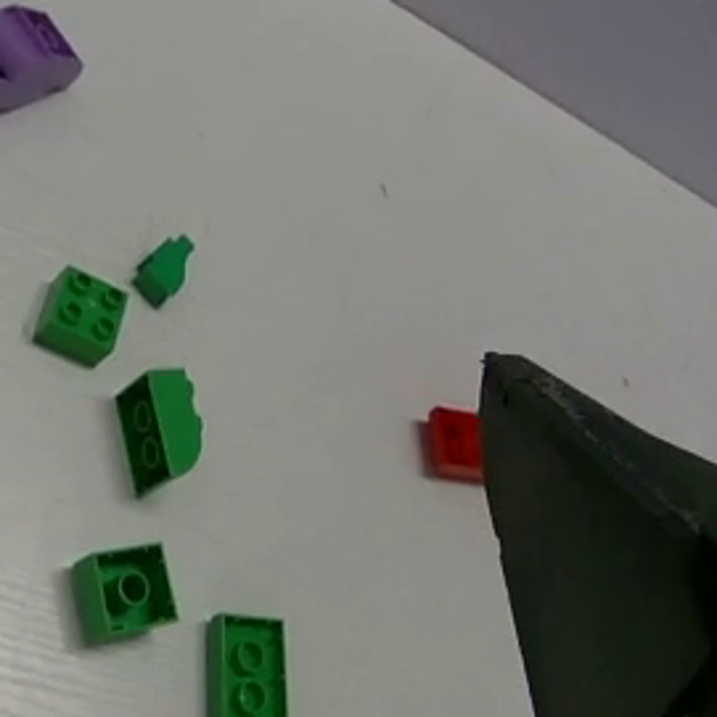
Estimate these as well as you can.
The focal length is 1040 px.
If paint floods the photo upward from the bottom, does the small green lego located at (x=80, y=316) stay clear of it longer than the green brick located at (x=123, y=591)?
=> Yes
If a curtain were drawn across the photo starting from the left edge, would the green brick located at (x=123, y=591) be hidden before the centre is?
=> Yes
